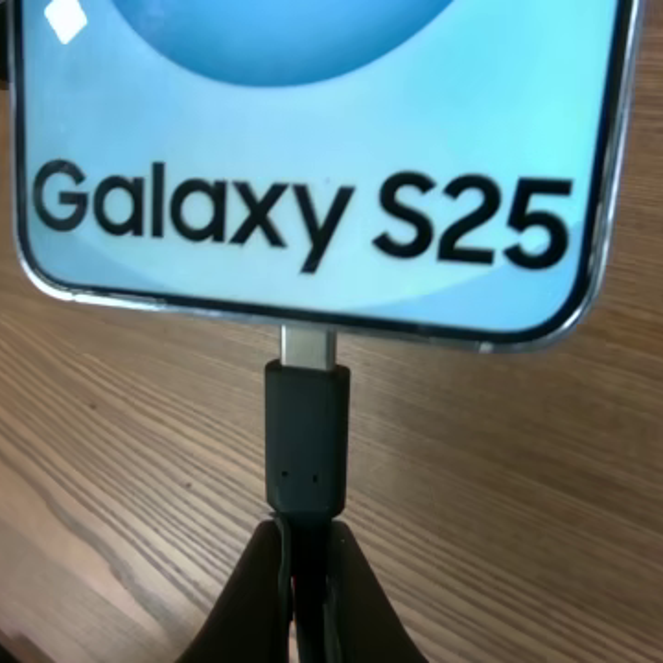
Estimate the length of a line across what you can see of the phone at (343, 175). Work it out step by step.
True span ≈ 7.0 cm
Edge pixels: (15, 175), (617, 175)
Span in pixels = 617 - 15 = 602 px
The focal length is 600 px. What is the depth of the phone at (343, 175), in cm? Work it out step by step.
Distance from the camera = focal length · true span / span in pixels = 600 · 7.0 / 602 = 7.0 cm
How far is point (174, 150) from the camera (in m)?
0.069
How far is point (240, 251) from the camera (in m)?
0.069
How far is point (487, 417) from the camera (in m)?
0.307
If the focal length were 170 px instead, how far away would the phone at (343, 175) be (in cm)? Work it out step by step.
Distance from the camera = focal length · true span / span in pixels = 170 · 7.0 / 602 = 2.0 cm
